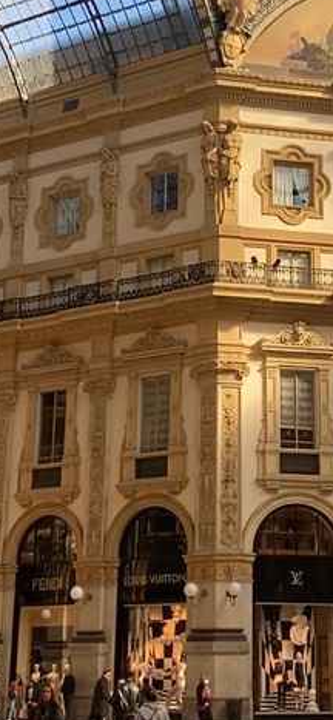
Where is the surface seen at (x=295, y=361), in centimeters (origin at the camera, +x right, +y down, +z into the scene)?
(345, 4, 3288)

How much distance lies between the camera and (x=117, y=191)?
1417 inches

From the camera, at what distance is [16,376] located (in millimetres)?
35867

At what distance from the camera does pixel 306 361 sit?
3292 centimetres

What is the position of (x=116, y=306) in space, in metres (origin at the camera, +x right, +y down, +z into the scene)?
(-1.38, -1.50, 33.97)

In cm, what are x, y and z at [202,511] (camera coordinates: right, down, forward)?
(93, 381, 3147)

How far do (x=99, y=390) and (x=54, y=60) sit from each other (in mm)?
11232

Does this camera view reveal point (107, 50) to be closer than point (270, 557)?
No

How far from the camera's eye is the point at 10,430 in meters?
35.5

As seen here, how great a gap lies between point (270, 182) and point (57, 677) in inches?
567

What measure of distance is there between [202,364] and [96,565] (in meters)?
5.97

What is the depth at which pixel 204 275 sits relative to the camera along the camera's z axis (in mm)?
33139

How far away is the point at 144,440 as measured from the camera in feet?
110

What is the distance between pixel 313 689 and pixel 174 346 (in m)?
9.51

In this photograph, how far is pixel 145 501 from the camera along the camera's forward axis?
32.8m

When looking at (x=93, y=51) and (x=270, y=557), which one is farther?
(x=93, y=51)

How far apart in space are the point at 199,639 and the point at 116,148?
14434 mm

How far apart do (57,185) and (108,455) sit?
348 inches

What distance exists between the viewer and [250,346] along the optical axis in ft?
108

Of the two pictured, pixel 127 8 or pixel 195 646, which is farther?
pixel 127 8

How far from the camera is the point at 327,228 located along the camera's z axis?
3420 centimetres
